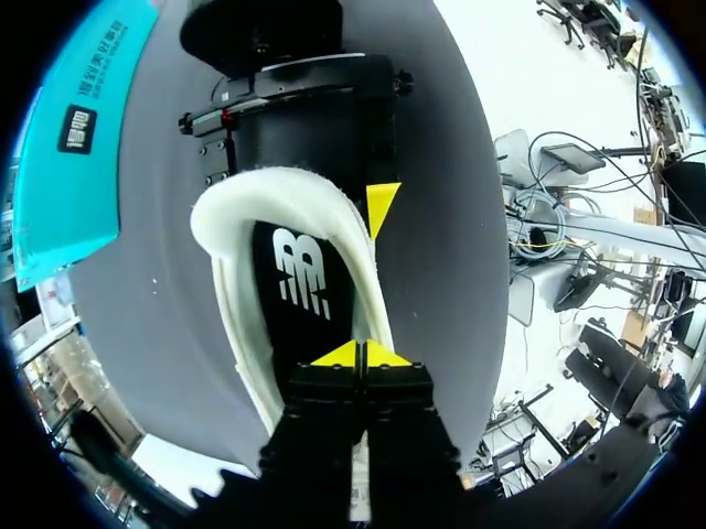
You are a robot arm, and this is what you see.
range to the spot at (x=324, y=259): 131 mm
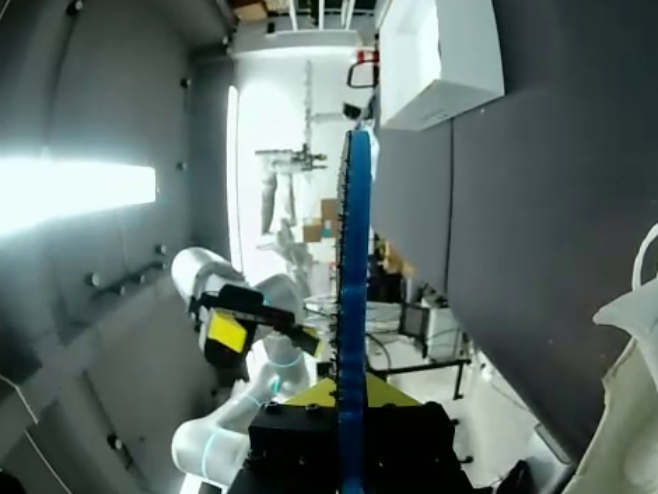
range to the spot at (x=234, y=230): 4775 mm
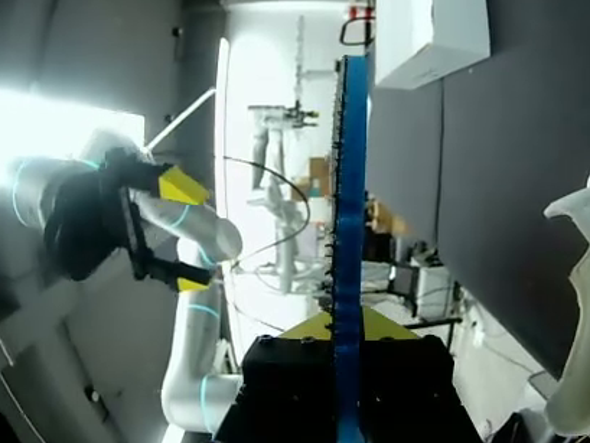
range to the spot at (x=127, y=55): 2904 mm
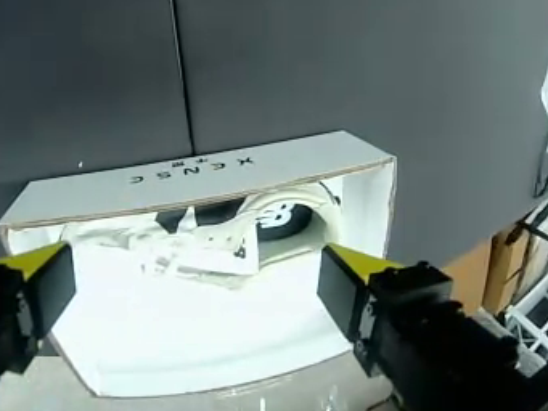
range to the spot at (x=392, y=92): 405 mm
